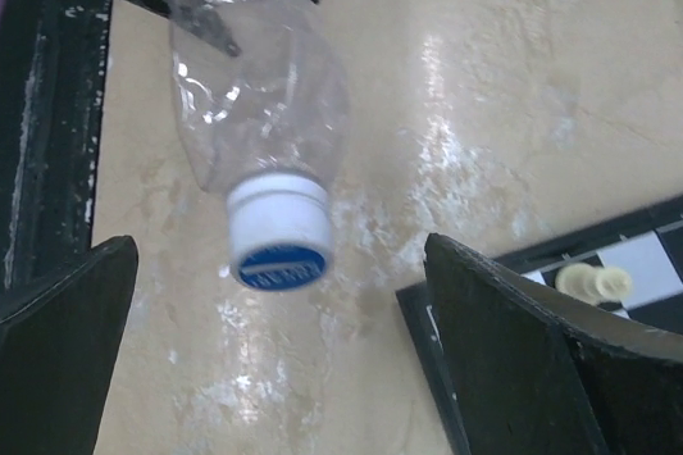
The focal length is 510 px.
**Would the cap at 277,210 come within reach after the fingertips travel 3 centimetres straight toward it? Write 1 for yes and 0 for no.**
1

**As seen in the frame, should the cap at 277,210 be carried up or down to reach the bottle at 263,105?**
up

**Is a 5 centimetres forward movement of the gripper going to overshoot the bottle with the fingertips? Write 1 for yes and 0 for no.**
1

